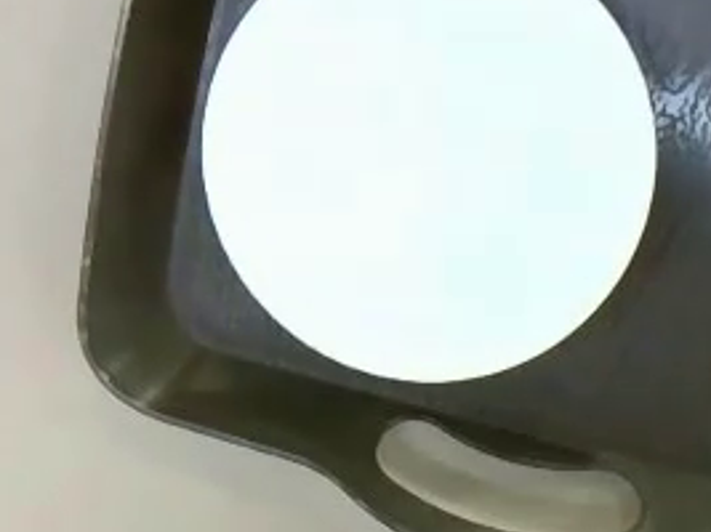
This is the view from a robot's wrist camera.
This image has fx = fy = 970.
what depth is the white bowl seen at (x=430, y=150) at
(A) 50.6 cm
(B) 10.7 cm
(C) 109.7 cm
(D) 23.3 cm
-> D
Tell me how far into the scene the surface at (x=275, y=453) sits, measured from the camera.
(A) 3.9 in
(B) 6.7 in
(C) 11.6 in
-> C
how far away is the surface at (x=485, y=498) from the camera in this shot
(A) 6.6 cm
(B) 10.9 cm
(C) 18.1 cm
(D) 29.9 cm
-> D
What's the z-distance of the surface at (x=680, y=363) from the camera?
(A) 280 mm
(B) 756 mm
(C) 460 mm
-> A
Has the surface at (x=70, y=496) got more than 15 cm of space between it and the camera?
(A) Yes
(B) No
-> A
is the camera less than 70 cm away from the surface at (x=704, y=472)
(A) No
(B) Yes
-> B
